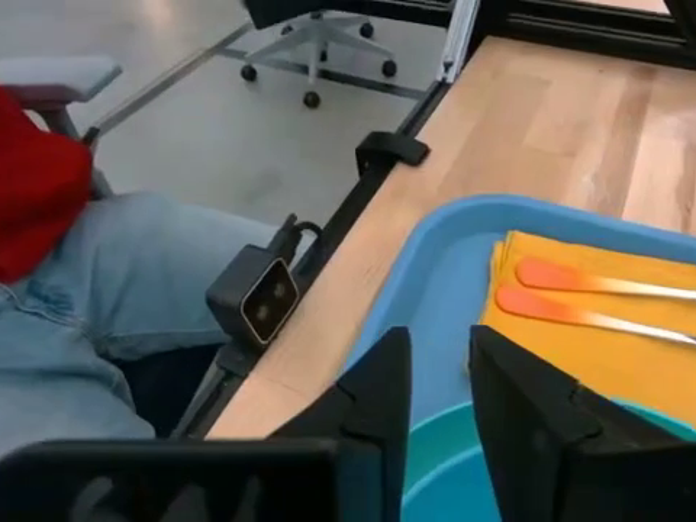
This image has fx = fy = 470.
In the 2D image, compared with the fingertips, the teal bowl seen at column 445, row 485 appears lower.
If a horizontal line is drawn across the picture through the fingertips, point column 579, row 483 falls below it.
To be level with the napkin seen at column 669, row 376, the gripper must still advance 131 millimeters.
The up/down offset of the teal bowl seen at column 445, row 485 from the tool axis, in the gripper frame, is 130 millimeters down.
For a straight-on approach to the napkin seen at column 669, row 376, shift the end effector 147 millimeters right and 99 millimeters down.
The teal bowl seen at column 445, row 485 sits 155 millimeters from the gripper's fingertips.
